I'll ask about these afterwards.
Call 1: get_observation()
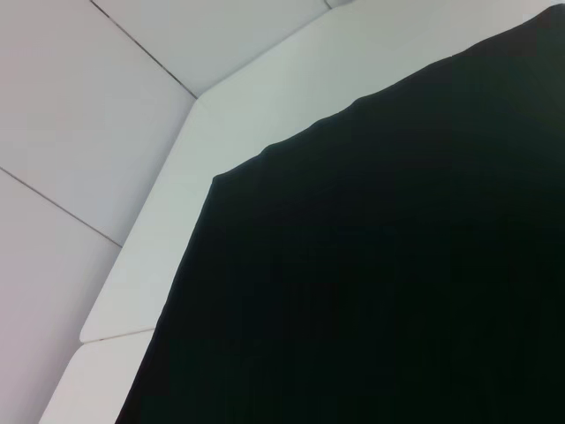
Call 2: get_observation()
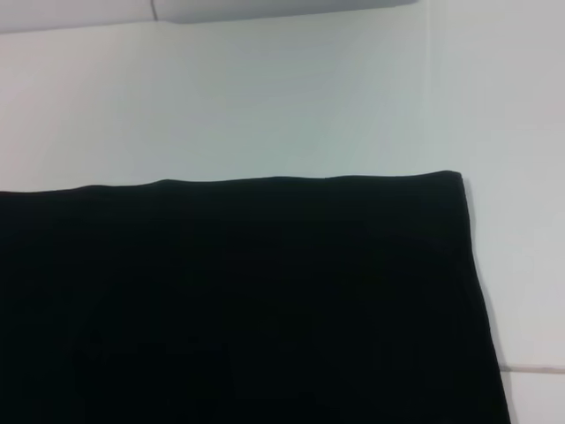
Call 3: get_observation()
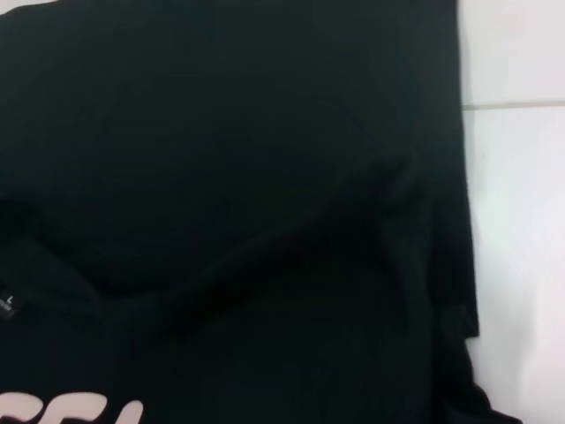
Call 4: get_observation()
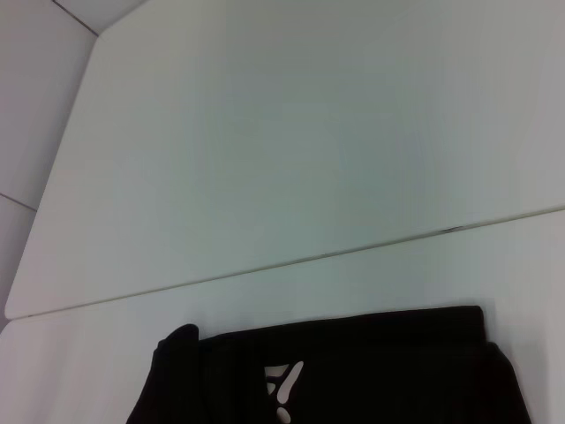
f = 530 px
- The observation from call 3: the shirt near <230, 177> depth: 13.1 in
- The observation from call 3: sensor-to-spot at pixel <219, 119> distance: 14.3 in
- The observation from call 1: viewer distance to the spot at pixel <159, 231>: 35.2 in
